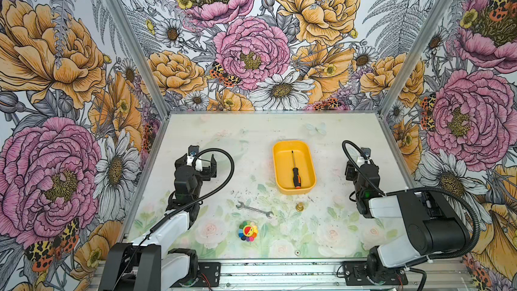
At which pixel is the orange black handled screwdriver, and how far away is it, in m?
(297, 181), 0.942 m
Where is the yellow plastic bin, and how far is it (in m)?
(304, 157), 1.056 m
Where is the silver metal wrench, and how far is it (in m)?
(242, 206), 0.901 m
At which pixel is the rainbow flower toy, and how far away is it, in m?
(247, 229), 0.832 m
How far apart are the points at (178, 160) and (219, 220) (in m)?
0.284
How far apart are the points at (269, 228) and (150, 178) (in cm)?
55.6
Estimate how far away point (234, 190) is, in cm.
94.7
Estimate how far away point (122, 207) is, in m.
0.907
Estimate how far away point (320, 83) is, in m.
1.143
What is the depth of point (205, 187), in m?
0.960
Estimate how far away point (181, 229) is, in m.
0.598
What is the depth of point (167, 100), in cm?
121.8
